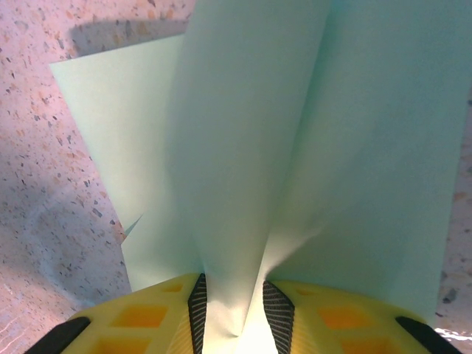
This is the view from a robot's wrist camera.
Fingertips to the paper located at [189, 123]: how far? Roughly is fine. About 5 cm
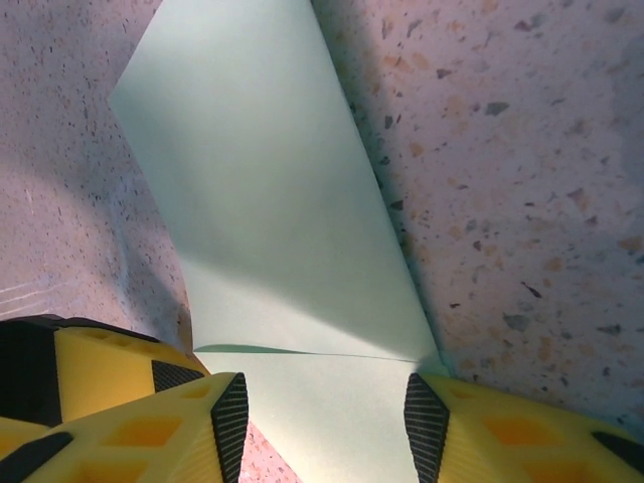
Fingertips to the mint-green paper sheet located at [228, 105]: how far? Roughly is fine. About 8 cm
